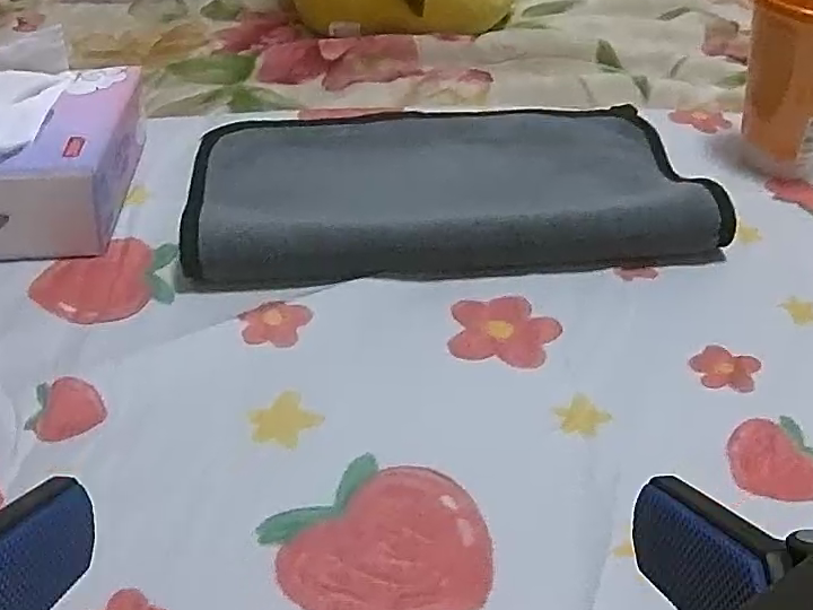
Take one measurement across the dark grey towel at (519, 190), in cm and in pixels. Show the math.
Actual size ≈ 29.8 cm
Edge pixels: (186, 208), (711, 180)
Size in pixels = √((711 - 186)² + (208 - 180)²) = 526 px
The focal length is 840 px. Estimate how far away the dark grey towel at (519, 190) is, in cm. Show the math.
Distance from the camera = focal length · actual size / size in pixels = 840 · 29.8 / 526 = 47.6 cm
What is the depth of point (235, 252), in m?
0.417
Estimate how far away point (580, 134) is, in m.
0.557
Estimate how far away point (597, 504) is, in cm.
30.8
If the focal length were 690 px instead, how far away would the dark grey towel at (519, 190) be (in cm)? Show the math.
Distance from the camera = focal length · actual size / size in pixels = 690 · 29.8 / 526 = 39.1 cm
